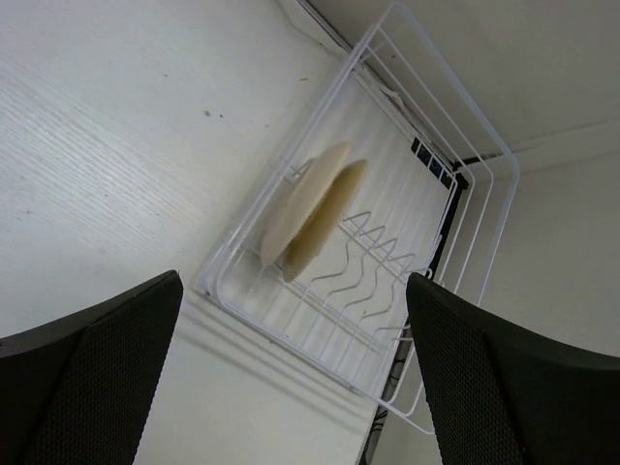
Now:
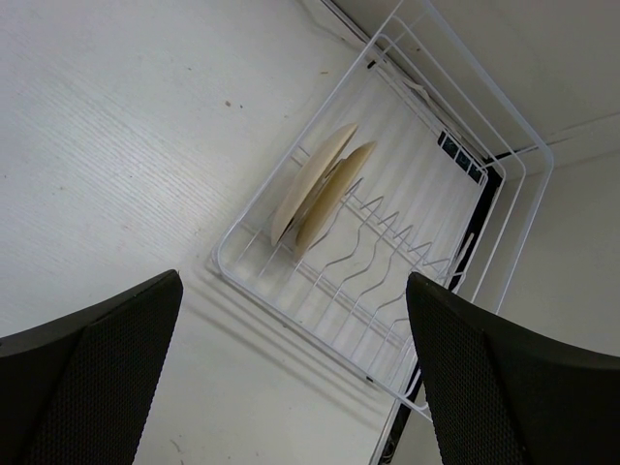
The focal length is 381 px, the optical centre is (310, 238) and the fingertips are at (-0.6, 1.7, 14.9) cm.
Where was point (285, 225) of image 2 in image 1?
[281, 248]
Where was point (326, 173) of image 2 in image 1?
[323, 196]
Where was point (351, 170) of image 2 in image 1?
[347, 193]
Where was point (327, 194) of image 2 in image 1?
[323, 216]
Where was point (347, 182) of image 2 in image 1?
[345, 205]
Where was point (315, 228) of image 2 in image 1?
[312, 249]
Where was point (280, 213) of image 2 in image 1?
[274, 235]
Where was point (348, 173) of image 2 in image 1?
[344, 196]
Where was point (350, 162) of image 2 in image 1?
[344, 183]
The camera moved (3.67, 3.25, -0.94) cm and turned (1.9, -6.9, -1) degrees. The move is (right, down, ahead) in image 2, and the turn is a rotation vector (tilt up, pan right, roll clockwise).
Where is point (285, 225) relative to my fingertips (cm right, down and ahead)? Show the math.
Same point in image 1: (281, 248)
Lens distortion: small
Corrected for the turn = (281, 248) rotated by (-1.9, 6.9, 1) degrees = (327, 261)
Shift in x = 327 - 285 = 42 px
Pixels from centre = 327 - 310 = 17 px
Depth = (focal length × move right - pixels from centre × move ahead) / shift = (381 × 3.67 - 17 × (-0.94)) / 42 = (1398.27 - (-15.98)) / 42 = 1414.25 / 42 = 33.7 cm
Right of the camera = (x - centre x) × depth / focal length = (285 - 310) × 33.7 / 381 = -2.2 cm
Down from the camera = (y - centre y) × depth / focal length = (225 - 238) × 33.7 / 381 = -1.1 cm
From the fingertips = (right, down, depth) - fingertips = (-2.2, -1.1, 33.7) - (-0.6, 1.7, 14.9) = (-1.6, -2.8, 18.8) cm
Between the fingers? no
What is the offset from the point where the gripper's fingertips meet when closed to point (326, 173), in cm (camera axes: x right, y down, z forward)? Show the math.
Same point in image 1: (323, 196)
Lens distortion: small
Corrected for the turn = (323, 196) rotated by (-1.9, 6.9, 1) degrees = (370, 209)
Shift in x = 370 - 326 = 44 px
Pixels from centre = 370 - 310 = 60 px
Depth = (focal length × move right - pixels from centre × move ahead) / shift = (381 × 3.67 - 60 × (-0.94)) / 44 = (1398.27 - (-56.4)) / 44 = 1454.67 / 44 = 33.1 cm
Right of the camera = (x - centre x) × depth / focal length = (326 - 310) × 33.1 / 381 = 1.4 cm
Down from the camera = (y - centre y) × depth / focal length = (173 - 238) × 33.1 / 381 = -5.6 cm
From the fingertips = (right, down, depth) - fingertips = (1.4, -5.6, 33.1) - (-0.6, 1.7, 14.9) = (2.0, -7.3, 18.2) cm
Between the fingers? no
